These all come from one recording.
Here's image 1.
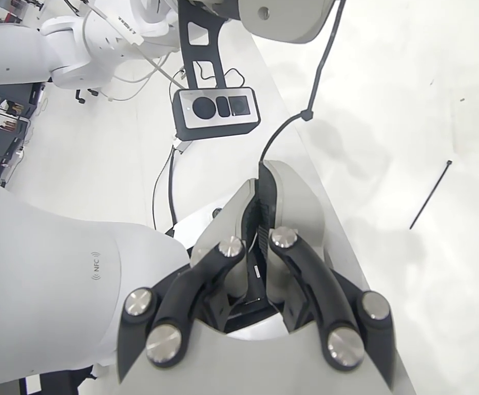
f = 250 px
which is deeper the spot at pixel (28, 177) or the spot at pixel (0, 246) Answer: The spot at pixel (28, 177).
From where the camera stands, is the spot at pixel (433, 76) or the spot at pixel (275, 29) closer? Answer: The spot at pixel (275, 29).
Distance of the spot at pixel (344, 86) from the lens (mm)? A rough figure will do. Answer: Approx. 374 mm.
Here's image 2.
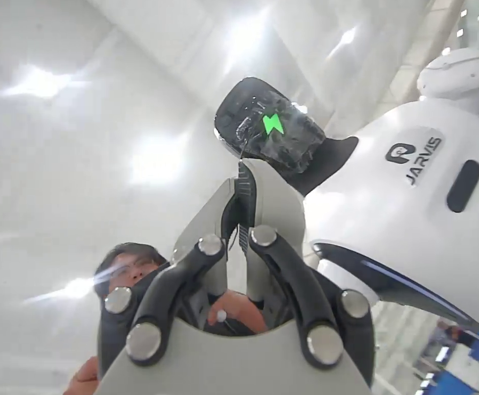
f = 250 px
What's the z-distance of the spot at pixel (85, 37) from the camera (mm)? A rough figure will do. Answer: Approx. 2651 mm.
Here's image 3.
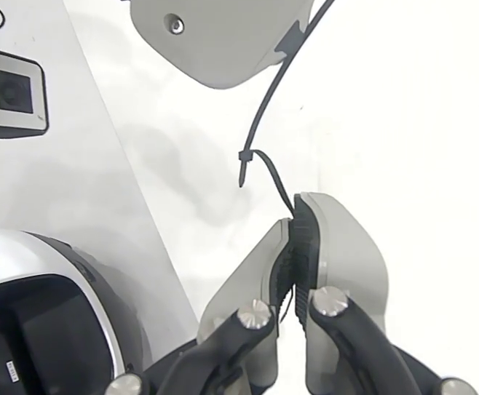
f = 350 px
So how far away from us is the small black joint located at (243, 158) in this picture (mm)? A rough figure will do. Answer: Approx. 377 mm.
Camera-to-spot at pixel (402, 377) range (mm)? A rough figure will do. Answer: Approx. 65 mm.
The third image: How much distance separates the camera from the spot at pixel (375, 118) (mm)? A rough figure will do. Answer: Approx. 397 mm.
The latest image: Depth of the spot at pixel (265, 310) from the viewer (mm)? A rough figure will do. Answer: Approx. 85 mm.
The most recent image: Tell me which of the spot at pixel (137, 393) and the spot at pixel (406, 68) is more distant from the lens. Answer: The spot at pixel (406, 68).
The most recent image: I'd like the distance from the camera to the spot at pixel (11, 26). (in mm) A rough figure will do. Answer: Approx. 1238 mm.
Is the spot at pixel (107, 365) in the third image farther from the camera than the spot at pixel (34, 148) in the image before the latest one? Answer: Nope.
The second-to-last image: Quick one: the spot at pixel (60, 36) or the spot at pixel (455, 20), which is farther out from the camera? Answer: The spot at pixel (455, 20).
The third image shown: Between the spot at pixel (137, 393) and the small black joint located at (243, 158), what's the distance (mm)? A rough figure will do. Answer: Approx. 319 mm.
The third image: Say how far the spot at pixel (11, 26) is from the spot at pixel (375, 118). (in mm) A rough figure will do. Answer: Approx. 1326 mm.
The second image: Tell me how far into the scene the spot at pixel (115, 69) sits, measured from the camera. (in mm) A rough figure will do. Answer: Approx. 2869 mm.
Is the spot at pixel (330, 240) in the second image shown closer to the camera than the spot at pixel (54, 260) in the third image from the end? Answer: Nope.
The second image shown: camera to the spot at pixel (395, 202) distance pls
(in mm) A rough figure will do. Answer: Approx. 299 mm.
